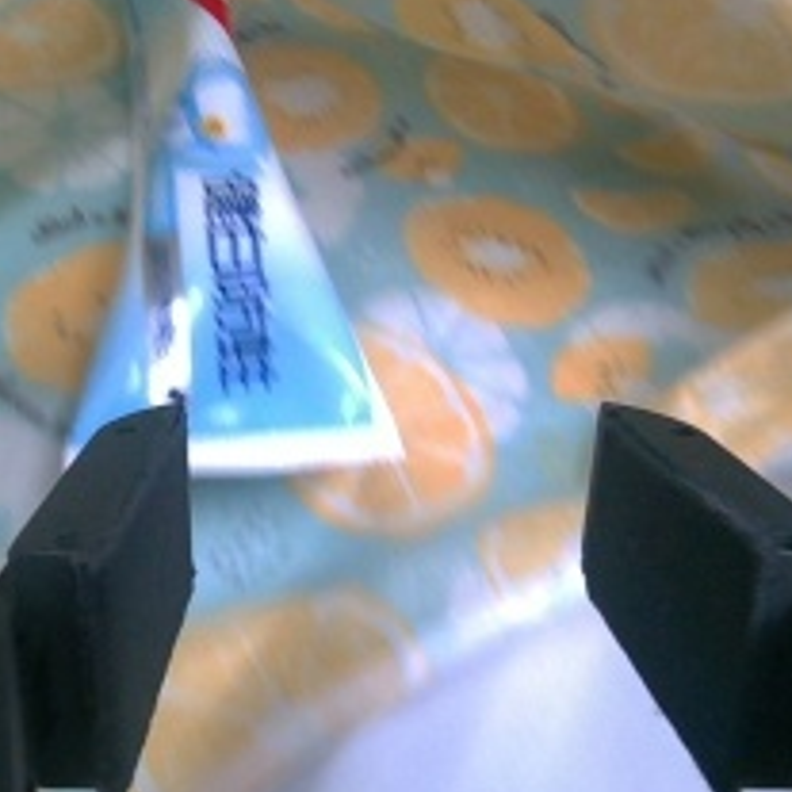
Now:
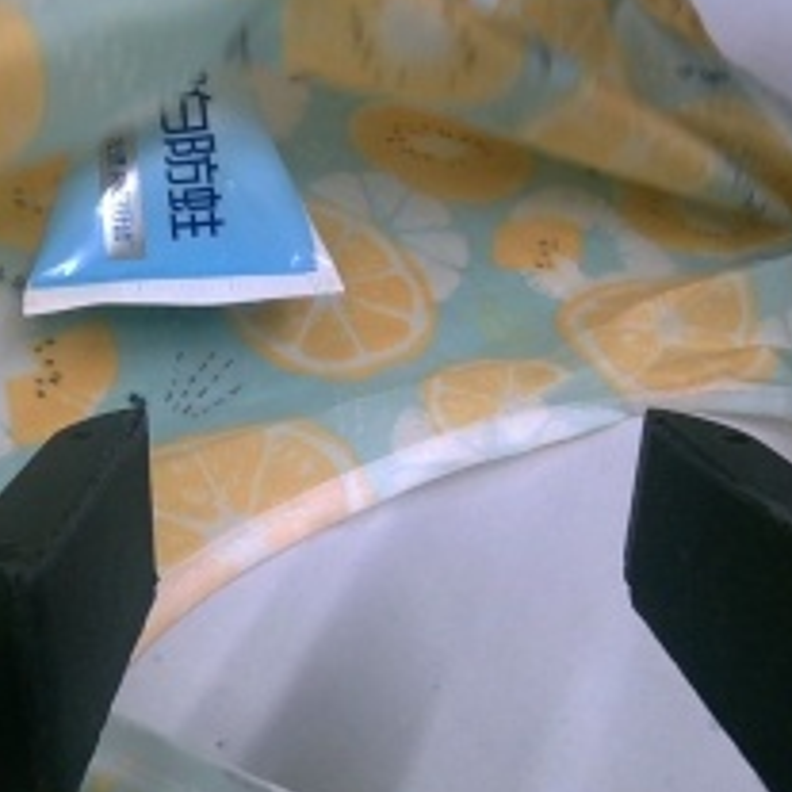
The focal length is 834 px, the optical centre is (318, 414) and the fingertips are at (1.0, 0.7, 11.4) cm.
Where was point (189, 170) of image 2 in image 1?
[242, 314]
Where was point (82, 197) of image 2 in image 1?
[127, 325]
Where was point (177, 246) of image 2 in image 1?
[228, 399]
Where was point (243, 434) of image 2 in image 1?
[291, 610]
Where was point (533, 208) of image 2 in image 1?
[594, 326]
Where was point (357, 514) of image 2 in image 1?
[414, 698]
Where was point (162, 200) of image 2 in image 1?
[212, 349]
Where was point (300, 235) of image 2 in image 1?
[357, 384]
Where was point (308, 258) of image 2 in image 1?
[360, 405]
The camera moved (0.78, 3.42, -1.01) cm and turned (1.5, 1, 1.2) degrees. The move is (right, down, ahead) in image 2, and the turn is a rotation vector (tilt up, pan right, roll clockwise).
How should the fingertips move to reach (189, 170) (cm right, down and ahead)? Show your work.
In image 1: (242, 314)
Lens distortion: small
With the camera's turn undone = (242, 314) rotated by (-1.5, -1, -1.2) degrees = (226, 338)
Disparity in y = 338 - 170 = 168 px
Pixels from centre = 338 - 414 = -76 px
Depth = (focal length * move down - pixels from centre * move ahead) / disparity = (834 * 3.42 - (-76) * (-1.01)) / 168 = (2852.28 - 76.76) / 168 = 2775.52 / 168 = 16.5 cm
Right of the camera = (x - centre x) * depth / focal length = (189 - 318) * 16.5 / 834 = -2.6 cm
Down from the camera = (y - centre y) * depth / focal length = (170 - 414) * 16.5 / 834 = -4.8 cm
From the fingertips = (right, down, depth) - fingertips = (-2.6, -4.8, 16.5) - (1.0, 0.7, 11.4) = (-3.6, -5.5, 5.1) cm
Between the fingers? no
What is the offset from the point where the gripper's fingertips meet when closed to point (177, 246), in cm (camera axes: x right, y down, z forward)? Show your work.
In image 1: (228, 399)
Lens distortion: small
With the camera's turn undone = (228, 399) rotated by (-1.5, -1, -1.2) degrees = (213, 423)
Disparity in y = 423 - 246 = 177 px
Pixels from centre = 423 - 414 = 9 px
Depth = (focal length * move down - pixels from centre * move ahead) / disparity = (834 * 3.42 - 9 * (-1.01)) / 177 = (2852.28 - (-9.09)) / 177 = 2861.37 / 177 = 16.2 cm
Right of the camera = (x - centre x) * depth / focal length = (177 - 318) * 16.2 / 834 = -2.7 cm
Down from the camera = (y - centre y) * depth / focal length = (246 - 414) * 16.2 / 834 = -3.3 cm
From the fingertips = (right, down, depth) - fingertips = (-2.7, -3.3, 16.2) - (1.0, 0.7, 11.4) = (-3.7, -4.0, 4.8) cm
Between the fingers? no
